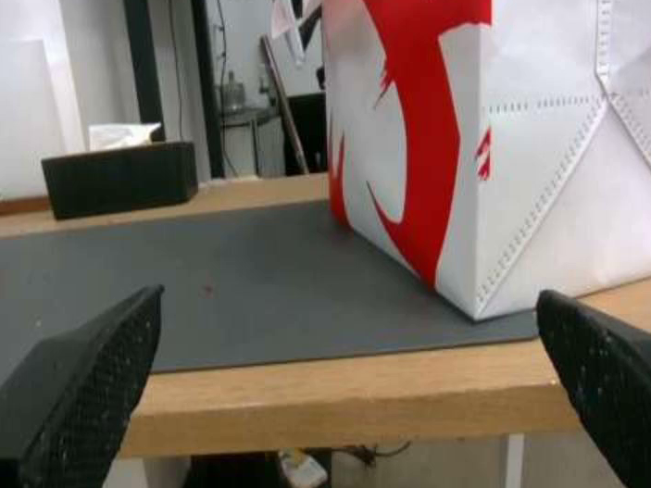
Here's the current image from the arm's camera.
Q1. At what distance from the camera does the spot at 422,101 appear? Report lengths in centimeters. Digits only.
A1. 36.3

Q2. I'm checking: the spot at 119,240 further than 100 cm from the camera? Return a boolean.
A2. False

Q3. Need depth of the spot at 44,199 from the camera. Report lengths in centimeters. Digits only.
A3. 89.0

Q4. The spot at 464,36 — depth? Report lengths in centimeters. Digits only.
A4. 31.2

